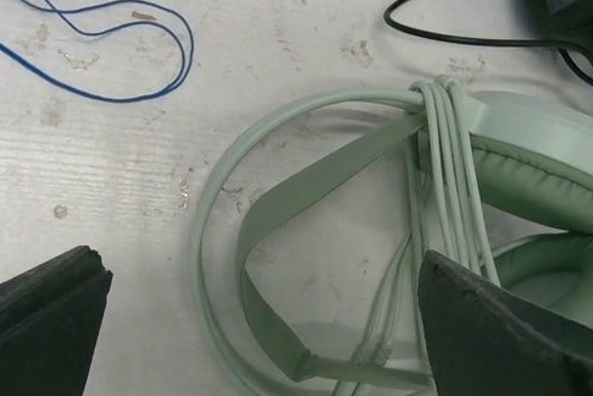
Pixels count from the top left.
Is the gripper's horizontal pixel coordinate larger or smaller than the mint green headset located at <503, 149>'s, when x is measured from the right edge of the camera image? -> Larger.
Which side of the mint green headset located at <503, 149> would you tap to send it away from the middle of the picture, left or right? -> Left.
